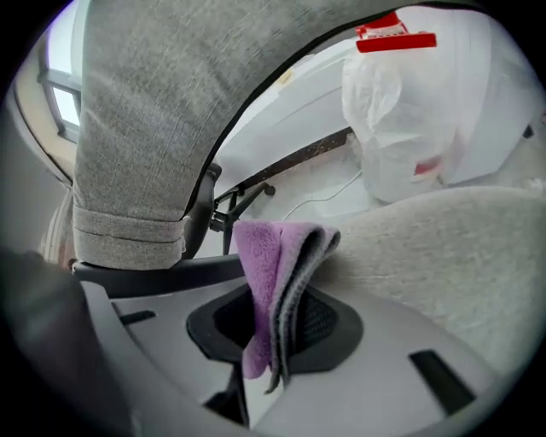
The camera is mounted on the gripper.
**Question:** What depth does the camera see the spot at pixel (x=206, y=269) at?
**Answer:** 0.152 m

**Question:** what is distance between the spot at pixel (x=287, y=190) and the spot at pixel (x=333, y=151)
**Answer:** 0.363 m

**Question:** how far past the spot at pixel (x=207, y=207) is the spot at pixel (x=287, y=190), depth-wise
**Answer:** 0.373 m

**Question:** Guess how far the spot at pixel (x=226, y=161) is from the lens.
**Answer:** 0.852 m

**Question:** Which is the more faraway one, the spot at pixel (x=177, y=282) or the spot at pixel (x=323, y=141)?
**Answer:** the spot at pixel (x=323, y=141)

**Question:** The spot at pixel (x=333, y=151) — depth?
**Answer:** 0.657 m

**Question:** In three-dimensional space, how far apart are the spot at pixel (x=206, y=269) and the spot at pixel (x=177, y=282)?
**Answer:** 0.041 m

